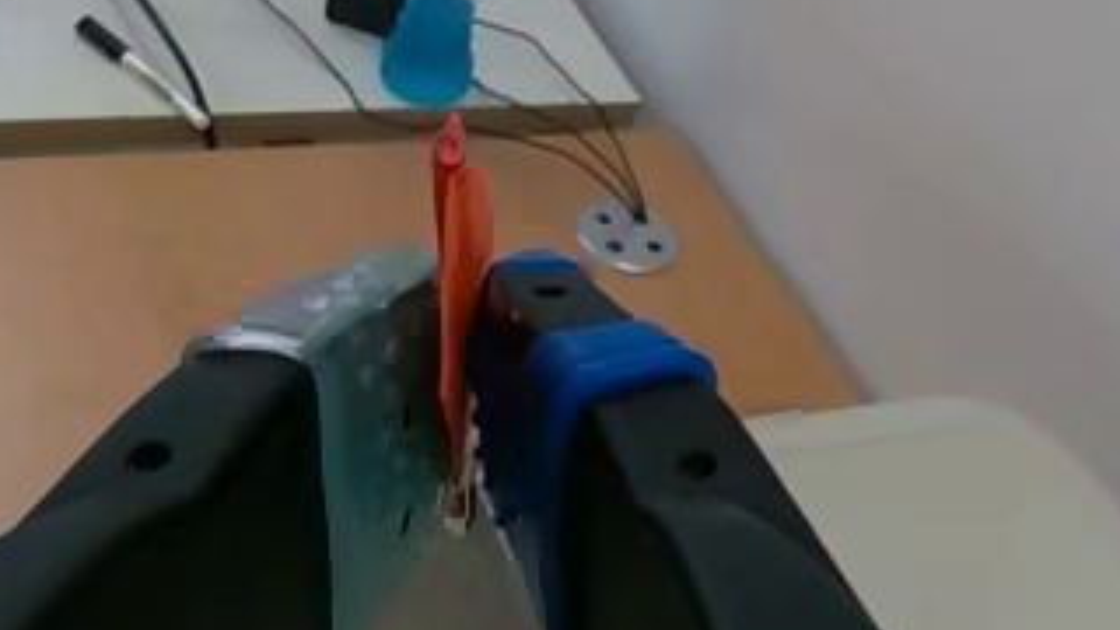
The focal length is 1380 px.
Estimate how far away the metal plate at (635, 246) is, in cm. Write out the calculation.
True span ≈ 6.7 cm
Edges: (583, 223), (672, 255)
Apparent span = sqrt((672 - 583)^2 + (255 - 223)^2) = 95 px
Distance = focal length * true span / apparent span = 1380 * 6.7 / 95 = 97.3 cm
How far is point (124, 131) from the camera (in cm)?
91.8
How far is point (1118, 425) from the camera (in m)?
0.73
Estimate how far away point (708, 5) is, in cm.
103.6
